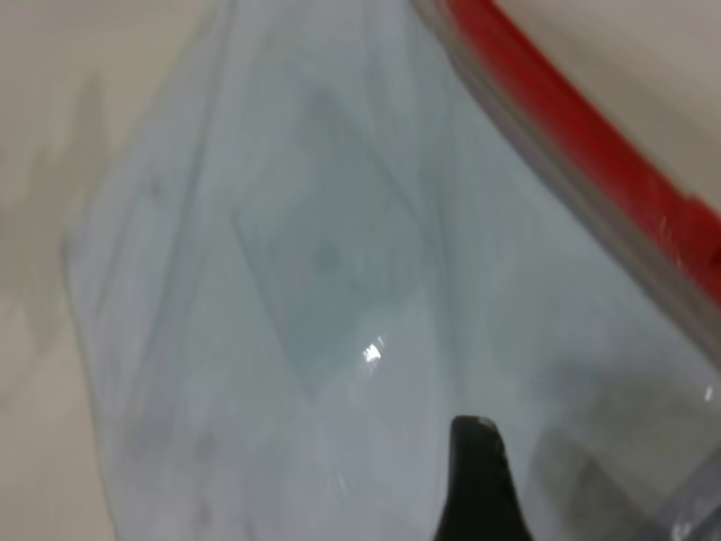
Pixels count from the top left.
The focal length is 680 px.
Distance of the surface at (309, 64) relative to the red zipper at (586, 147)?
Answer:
11.6 cm
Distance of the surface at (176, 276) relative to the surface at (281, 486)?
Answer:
10.5 cm
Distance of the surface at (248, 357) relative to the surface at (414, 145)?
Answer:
9.1 cm
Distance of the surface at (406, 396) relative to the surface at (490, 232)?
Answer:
4.9 cm
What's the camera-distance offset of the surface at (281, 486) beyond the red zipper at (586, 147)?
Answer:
4.2 cm
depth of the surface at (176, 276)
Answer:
27.7 cm
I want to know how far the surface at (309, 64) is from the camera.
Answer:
24.7 cm
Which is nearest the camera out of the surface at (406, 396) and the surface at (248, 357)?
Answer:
the surface at (406, 396)
